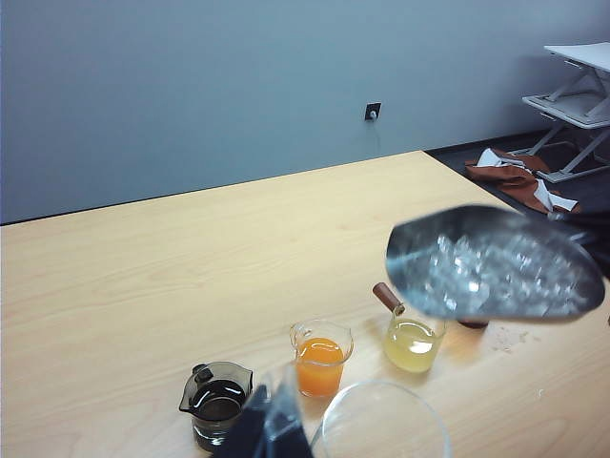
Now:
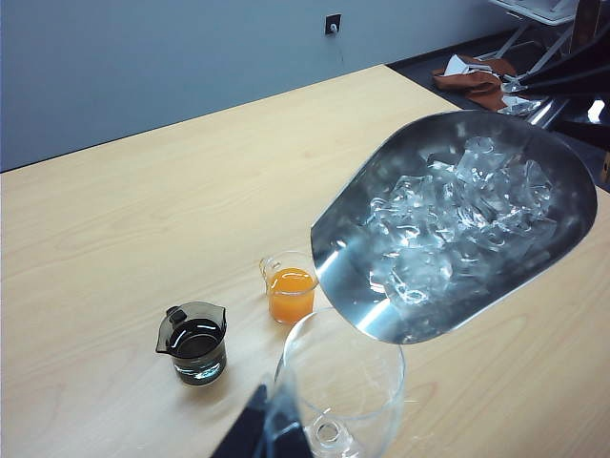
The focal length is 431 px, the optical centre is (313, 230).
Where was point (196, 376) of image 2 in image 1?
[214, 442]
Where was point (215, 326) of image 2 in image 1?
[240, 391]
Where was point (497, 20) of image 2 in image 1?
[530, 120]
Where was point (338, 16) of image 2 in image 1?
[378, 105]
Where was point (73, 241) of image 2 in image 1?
[111, 288]
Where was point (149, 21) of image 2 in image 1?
[205, 95]
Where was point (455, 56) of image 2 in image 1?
[488, 149]
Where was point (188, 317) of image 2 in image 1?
[214, 377]
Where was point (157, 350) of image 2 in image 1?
[180, 408]
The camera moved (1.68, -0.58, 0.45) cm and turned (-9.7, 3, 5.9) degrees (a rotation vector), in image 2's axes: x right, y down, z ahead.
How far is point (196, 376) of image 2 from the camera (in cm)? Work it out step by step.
In image 1: (214, 442)
Lens distortion: small
With the camera's turn undone = (214, 442) rotated by (9.7, -3, -5.9) degrees = (215, 369)
Parallax in x = 215 - 196 = 19 px
Pixels from centre = 215 - 313 = -98 px
Depth = (focal length · move right - pixels from centre · move ahead) / parallax = (431 · 1.68 - (-98) · 0.45) / 19 = (724.08 - (-44.1)) / 19 = 768.18 / 19 = 40.4 cm
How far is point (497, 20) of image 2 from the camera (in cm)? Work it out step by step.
In image 1: (530, 120)
Lens distortion: small
With the camera's turn undone = (530, 120) rotated by (9.7, -3, -5.9) degrees = (499, 20)
Parallax in x = 499 - 497 = 2 px, too small to triangulate
Depth by eye ≈ 305.7 cm
